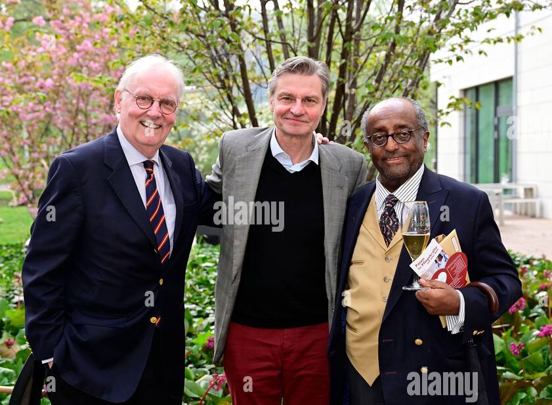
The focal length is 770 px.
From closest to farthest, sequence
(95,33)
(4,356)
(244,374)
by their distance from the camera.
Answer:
(244,374) < (4,356) < (95,33)

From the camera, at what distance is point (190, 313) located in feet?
21.8

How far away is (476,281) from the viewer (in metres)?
2.79

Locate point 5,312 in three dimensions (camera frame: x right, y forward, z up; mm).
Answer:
(-2281, 6374, -923)

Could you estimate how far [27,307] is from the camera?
2873 millimetres

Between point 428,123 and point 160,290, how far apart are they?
1.22 metres

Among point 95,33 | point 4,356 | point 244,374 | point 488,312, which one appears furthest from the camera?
point 95,33

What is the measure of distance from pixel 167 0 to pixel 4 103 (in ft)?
20.1

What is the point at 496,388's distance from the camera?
9.51 feet

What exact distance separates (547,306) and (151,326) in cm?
461

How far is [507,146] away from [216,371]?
1951 cm

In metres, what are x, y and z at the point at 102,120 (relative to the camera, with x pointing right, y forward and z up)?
(-3.12, 13.84, 1.47)

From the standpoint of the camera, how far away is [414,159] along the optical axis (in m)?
2.87

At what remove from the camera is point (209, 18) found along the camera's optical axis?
18.4 ft

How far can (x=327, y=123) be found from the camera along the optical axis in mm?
6097

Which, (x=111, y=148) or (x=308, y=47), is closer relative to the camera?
(x=111, y=148)

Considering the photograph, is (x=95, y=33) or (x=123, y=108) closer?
(x=123, y=108)

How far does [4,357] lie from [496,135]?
20.7 metres

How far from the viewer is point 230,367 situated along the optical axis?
3.28 metres

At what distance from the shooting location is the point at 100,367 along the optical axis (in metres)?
2.89

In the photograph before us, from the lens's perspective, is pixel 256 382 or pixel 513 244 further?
pixel 513 244

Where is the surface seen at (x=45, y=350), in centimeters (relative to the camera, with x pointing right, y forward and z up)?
(-86, 282, -55)

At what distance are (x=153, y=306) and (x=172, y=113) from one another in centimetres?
77
